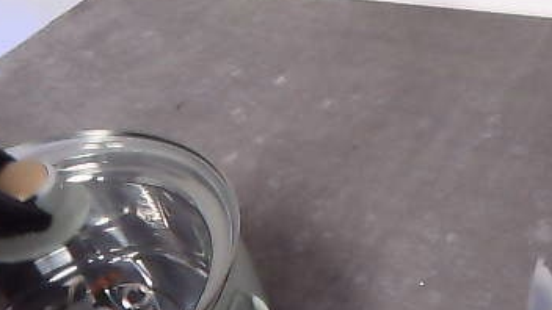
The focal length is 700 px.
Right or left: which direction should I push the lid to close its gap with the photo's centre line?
right
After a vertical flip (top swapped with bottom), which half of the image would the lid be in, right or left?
left
